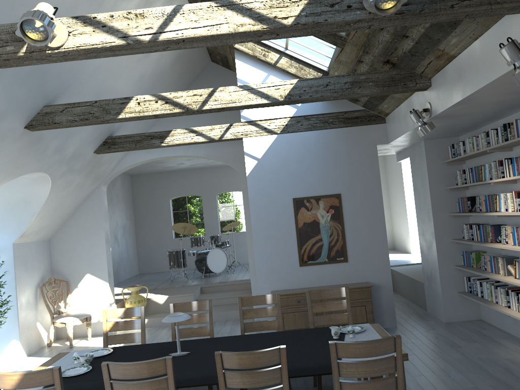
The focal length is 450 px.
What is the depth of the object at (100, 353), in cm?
412.6
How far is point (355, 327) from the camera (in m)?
4.088
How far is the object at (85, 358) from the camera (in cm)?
385.5
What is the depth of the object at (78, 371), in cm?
365.3
